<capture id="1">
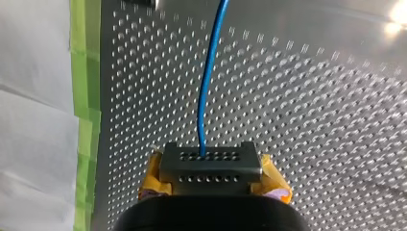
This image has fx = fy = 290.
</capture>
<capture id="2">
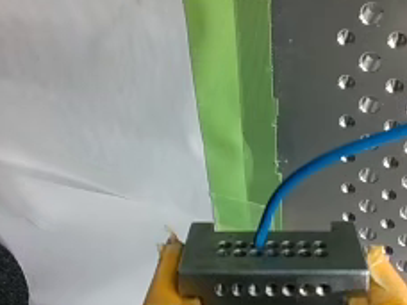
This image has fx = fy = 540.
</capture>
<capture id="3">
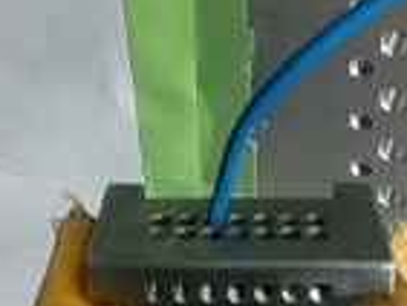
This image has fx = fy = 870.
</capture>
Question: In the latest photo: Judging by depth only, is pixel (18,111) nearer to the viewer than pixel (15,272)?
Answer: Yes

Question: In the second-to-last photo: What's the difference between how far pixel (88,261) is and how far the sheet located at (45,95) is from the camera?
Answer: Approximately 10 cm

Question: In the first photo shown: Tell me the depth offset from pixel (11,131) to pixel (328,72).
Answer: Approximately -21 cm

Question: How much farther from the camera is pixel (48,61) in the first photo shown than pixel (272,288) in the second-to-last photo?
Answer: 37 cm

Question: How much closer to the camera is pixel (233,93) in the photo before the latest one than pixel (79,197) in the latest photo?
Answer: 10 cm

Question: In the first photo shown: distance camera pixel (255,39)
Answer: Approximately 39 cm

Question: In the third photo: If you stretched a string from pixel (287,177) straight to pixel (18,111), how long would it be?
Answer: Approximately 11 cm

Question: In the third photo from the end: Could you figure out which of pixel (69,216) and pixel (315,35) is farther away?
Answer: Pixel (69,216)

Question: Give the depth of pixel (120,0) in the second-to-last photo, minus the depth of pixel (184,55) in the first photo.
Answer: -17 cm

